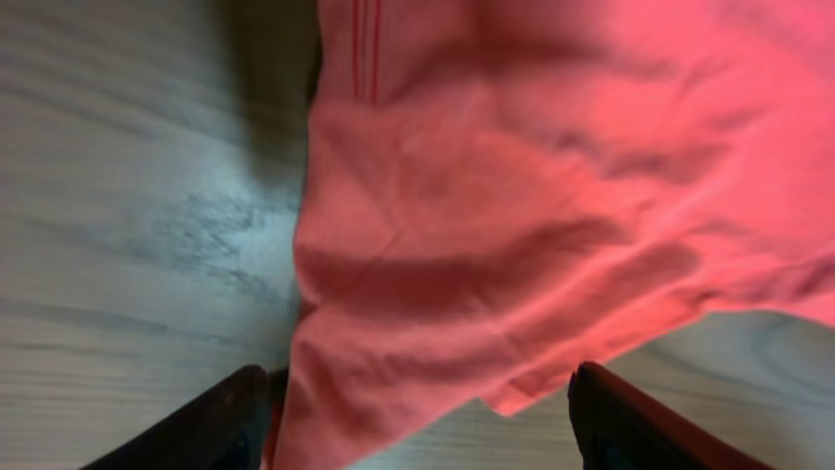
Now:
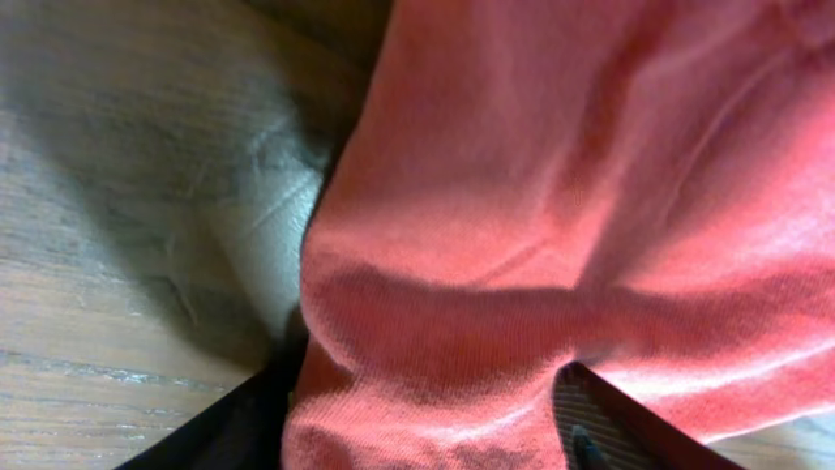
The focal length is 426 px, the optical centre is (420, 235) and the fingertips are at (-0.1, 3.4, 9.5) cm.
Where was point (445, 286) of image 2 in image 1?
[360, 261]
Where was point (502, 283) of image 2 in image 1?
[392, 255]
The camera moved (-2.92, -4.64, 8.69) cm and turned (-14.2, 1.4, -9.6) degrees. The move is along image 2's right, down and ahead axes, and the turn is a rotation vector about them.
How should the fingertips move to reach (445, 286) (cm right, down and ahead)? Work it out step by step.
Match in image 1: (360, 261)
Lens distortion: small
With the camera's turn undone = (360, 261) rotated by (14.2, -1.4, 9.6) degrees = (354, 143)
Disparity in y = 143 - 286 = -143 px
Pixels from centre = 143 - 235 = -92 px
Depth = (focal length * move down - pixels from centre * move ahead) / disparity = (426 * (-4.64) - (-92) * 8.69) / (-143) = (-1976.64 - (-799.48)) / (-143) = -1177.16 / (-143) = 8.2 cm
Right of the camera = (x - centre x) * depth / focal length = (445 - 420) * 8.2 / 426 = 0.5 cm
Down from the camera = (y - centre y) * depth / focal length = (286 - 235) * 8.2 / 426 = 1.0 cm
Offset = (right, down, depth) - fingertips = (0.5, 1.0, 8.2) - (-0.1, 3.4, 9.5) = (0.6, -2.4, -1.3) cm
Would the fingertips close on that exact spot? no
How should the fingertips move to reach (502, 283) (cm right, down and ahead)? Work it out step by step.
Match in image 1: (392, 255)
Lens distortion: small
With the camera's turn undone = (392, 255) rotated by (14.2, -1.4, 9.6) degrees = (387, 143)
Disparity in y = 143 - 283 = -140 px
Pixels from centre = 143 - 235 = -92 px
Depth = (focal length * move down - pixels from centre * move ahead) / disparity = (426 * (-4.64) - (-92) * 8.69) / (-140) = (-1976.64 - (-799.48)) / (-140) = -1177.16 / (-140) = 8.4 cm
Right of the camera = (x - centre x) * depth / focal length = (502 - 420) * 8.4 / 426 = 1.6 cm
Down from the camera = (y - centre y) * depth / focal length = (283 - 235) * 8.4 / 426 = 0.9 cm
Offset = (right, down, depth) - fingertips = (1.6, 0.9, 8.4) - (-0.1, 3.4, 9.5) = (1.7, -2.5, -1.1) cm
Would the fingertips close on that exact spot? no
